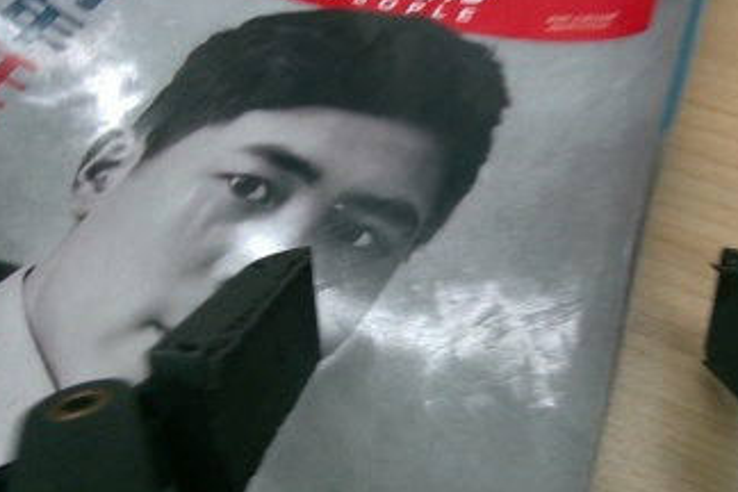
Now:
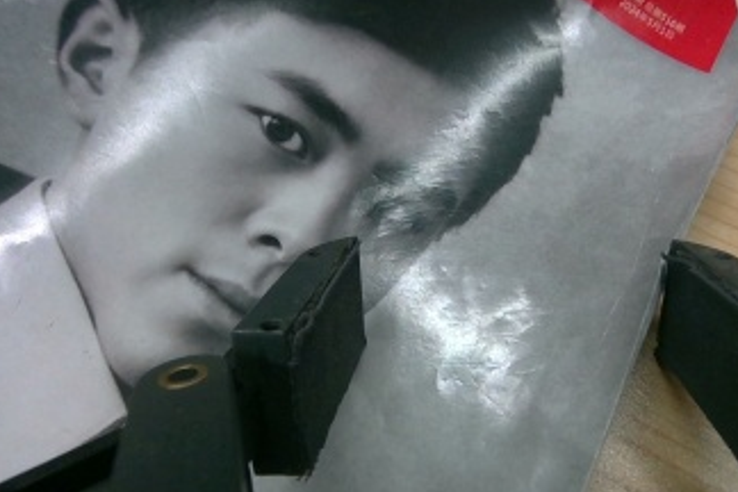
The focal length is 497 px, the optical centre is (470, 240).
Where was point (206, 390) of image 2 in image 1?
on the gripper
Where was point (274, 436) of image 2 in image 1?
on the gripper
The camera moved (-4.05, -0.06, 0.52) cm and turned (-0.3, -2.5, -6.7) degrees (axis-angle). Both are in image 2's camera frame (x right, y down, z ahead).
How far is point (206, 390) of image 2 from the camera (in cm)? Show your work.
Match in image 1: it moves with the camera, so can't triangulate
Depth by eye ≈ 6.0 cm
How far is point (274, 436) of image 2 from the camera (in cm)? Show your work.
Match in image 1: it moves with the camera, so can't triangulate
Depth by eye ≈ 6.5 cm
